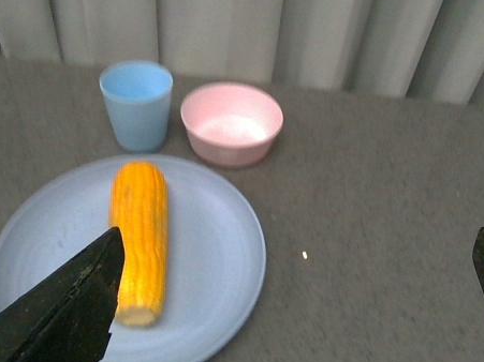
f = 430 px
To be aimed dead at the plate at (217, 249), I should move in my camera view down.
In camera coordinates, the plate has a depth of 40 cm.
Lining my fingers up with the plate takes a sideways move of 4 cm left.
